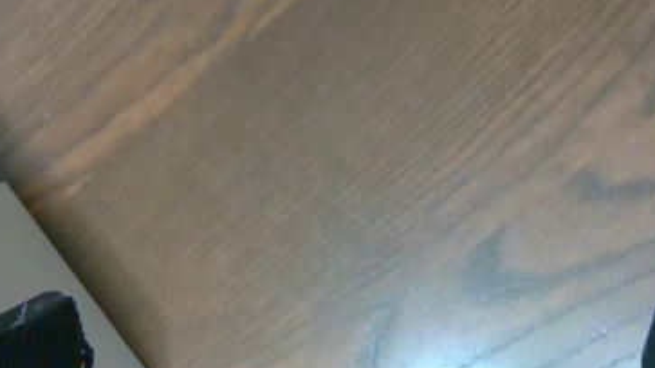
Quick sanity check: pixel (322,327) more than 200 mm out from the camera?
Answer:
Yes.
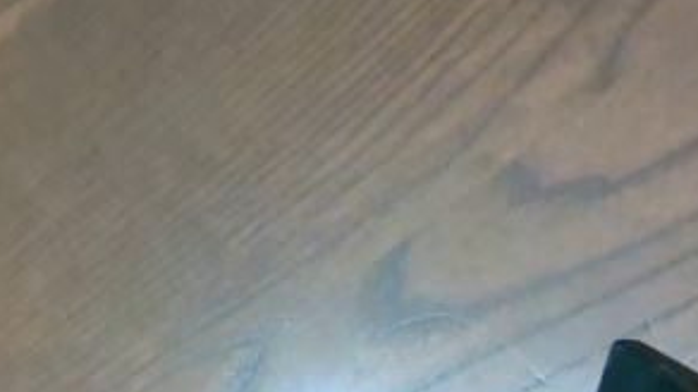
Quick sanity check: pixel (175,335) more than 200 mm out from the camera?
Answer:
Yes.
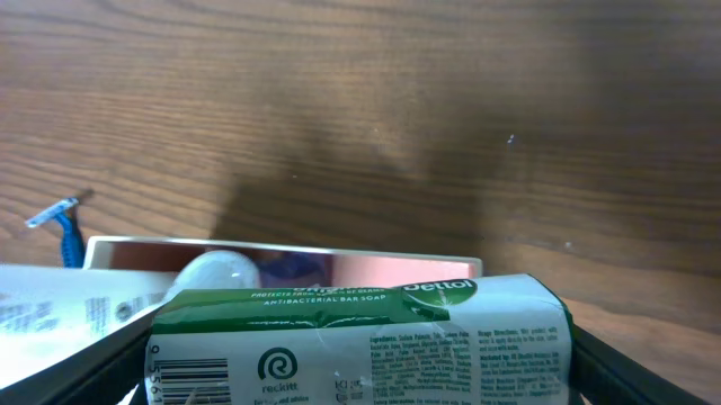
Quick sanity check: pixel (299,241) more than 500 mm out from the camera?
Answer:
No.
